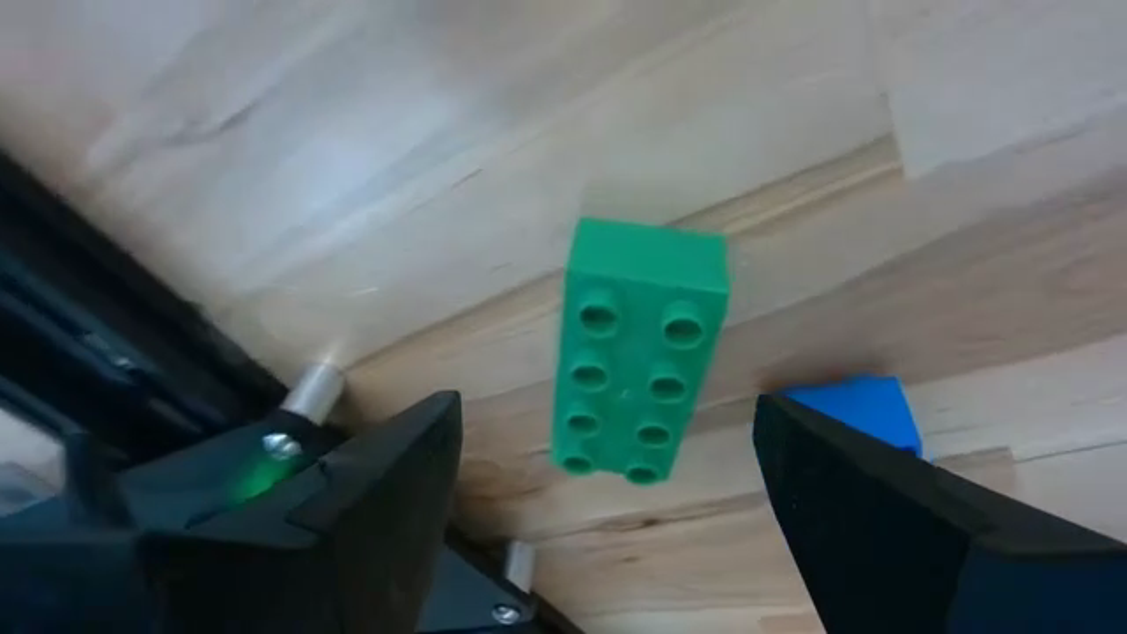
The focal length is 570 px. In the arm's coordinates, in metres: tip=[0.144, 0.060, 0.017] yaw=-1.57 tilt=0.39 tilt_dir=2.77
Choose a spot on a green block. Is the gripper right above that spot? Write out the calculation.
Green block: pixel (643, 349)
Where the gripper would land: (625, 367)
Offset right in the image ≈ 0.003 m
Offset up in the image ≈ 0.005 m
Image right, in the arm's axes = (cos(yaw), sin(yaw)) = (cos(-1.57), sin(-1.57)) = (0.001, -1.000)
Image up, in the arm's axes = (-sin(yaw), cos(yaw)) = (1.000, 0.001)
Move = offset right * image right + offset up * image up = 0.003 * (0.001, -1.000) + 0.005 * (1.000, 0.001) = (0.005, -0.003) m
Target = tip + move = (0.144, 0.060) + (0.005, -0.003) = (0.149, 0.057) m
Distance to move = sqrt(0.005^2 + (-0.003)^2) = 0.006 m
Lined up (within 0.02 m)? 0.006 < 0.02, so yes
